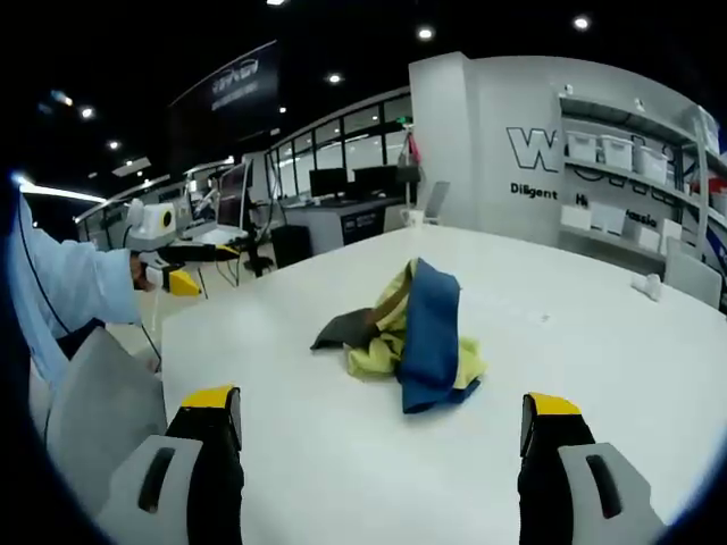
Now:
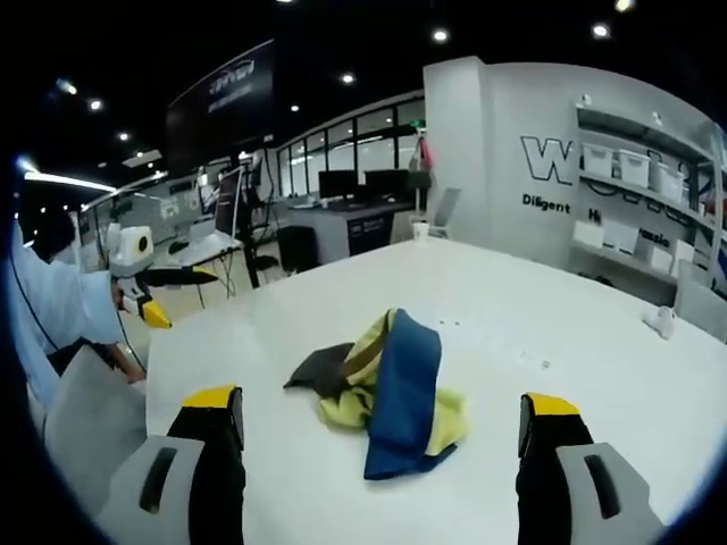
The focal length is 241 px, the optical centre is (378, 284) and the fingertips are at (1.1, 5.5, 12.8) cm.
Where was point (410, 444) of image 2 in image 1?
[440, 377]
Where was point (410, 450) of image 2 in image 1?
[440, 384]
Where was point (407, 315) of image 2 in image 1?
[426, 263]
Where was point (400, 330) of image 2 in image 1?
[422, 276]
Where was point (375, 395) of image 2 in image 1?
[403, 339]
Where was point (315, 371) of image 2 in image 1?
[340, 331]
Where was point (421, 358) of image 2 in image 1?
[443, 297]
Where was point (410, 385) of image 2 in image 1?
[435, 322]
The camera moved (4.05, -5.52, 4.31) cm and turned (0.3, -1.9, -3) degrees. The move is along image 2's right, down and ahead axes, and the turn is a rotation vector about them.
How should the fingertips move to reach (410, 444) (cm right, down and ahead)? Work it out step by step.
In image 1: (440, 377)
Lens distortion: too large to triangulate
Depth ≈ 21.0 cm
Right of the camera ≈ 3.4 cm
Down from the camera ≈ 16.8 cm
Offset = (right, down, depth) − fingertips = (3.4, 16.8, 21.0) − (1.1, 5.5, 12.8) = (2.3, 11.3, 8.2) cm
Would closing now pinch that exact spot? no
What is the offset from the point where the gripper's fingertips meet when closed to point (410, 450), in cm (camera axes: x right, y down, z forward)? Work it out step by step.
In image 1: (440, 384)
Lens distortion: too large to triangulate
Depth ≈ 20.8 cm
Right of the camera ≈ 3.4 cm
Down from the camera ≈ 17.5 cm
Offset = (right, down, depth) − fingertips = (3.4, 17.5, 20.8) − (1.1, 5.5, 12.8) = (2.3, 12.0, 8.0) cm
Would closing now pinch that exact spot? no
